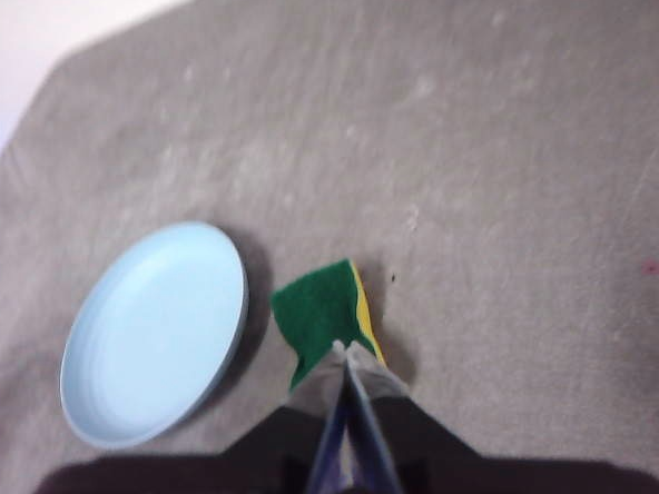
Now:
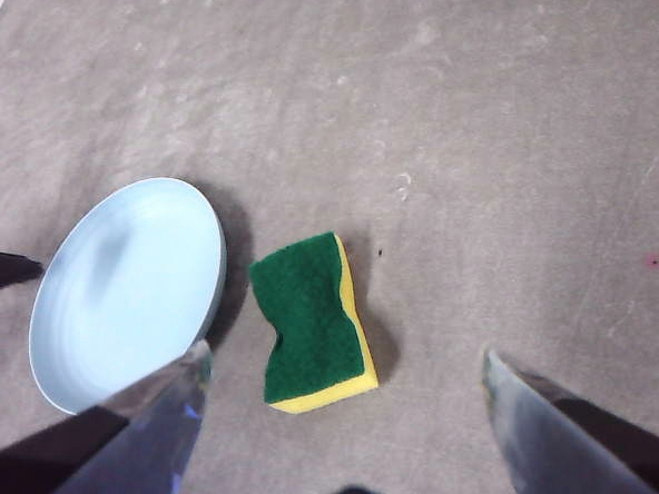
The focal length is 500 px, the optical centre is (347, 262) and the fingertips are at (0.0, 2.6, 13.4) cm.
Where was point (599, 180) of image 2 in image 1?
[592, 200]
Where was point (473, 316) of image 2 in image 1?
[485, 330]
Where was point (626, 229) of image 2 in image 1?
[621, 241]
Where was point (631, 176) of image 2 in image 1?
[622, 194]
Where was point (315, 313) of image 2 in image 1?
[334, 334]
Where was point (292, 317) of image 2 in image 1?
[311, 340]
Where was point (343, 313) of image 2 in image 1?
[360, 332]
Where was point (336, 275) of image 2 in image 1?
[353, 298]
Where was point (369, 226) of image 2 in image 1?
[381, 255]
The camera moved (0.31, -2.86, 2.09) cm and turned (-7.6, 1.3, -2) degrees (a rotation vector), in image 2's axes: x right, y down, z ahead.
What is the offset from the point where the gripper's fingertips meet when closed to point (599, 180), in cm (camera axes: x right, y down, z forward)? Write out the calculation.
Match in image 1: (592, 200)
Lens distortion: small
Without the rotation = (592, 200) rotated by (7.6, -1.3, 2) degrees = (587, 141)
Shift in y = 141 − 180 = -39 px
Pixels from centre = 141 − 262 = -121 px
Depth = (focal length × move down − pixels from centre × move ahead) ÷ shift = (500 × (-2.86) − (-121) × 2.09) ÷ (-39) = (-1430 − (-252.89)) ÷ (-39) = -1177.11 ÷ (-39) = 30.2 cm
Right of the camera ≈ 15.1 cm
Down from the camera ≈ -4.9 cm
Offset = (right, down, depth) − fingertips = (15.1, -4.9, 30.2) − (0.0, 2.6, 13.4) = (15.1, -7.5, 16.8) cm
Between the fingers? no
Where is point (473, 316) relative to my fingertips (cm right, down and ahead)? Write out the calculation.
Match in image 1: (485, 330)
Lens distortion: small
Without the rotation = (485, 330) rotated by (7.6, -1.3, 2) degrees = (470, 268)
Shift in y = 268 − 316 = -48 px
Pixels from centre = 268 − 262 = 6 px
Depth = (focal length × move down − pixels from centre × move ahead) ÷ shift = (500 × (-2.86) − 6 × 2.09) ÷ (-48) = (-1430 − 12.54) ÷ (-48) = -1442.54 ÷ (-48) = 30.1 cm
Right of the camera = (x − centre x) × depth ÷ focal length = (473 − 347) × 30.1 ÷ 500 = 7.6 cm
Down from the camera = (y − centre y) × depth ÷ focal length = (316 − 262) × 30.1 ÷ 500 = 3.3 cm
Offset = (right, down, depth) − fingertips = (7.6, 3.3, 30.1) − (0.0, 2.6, 13.4) = (7.6, 0.7, 16.7) cm
Between the fingers? no
